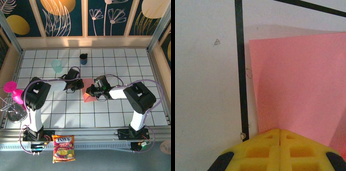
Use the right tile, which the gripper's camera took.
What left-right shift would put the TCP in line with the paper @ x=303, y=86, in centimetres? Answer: 1.7 cm right
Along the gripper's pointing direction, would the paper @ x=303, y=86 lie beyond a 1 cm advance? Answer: Yes
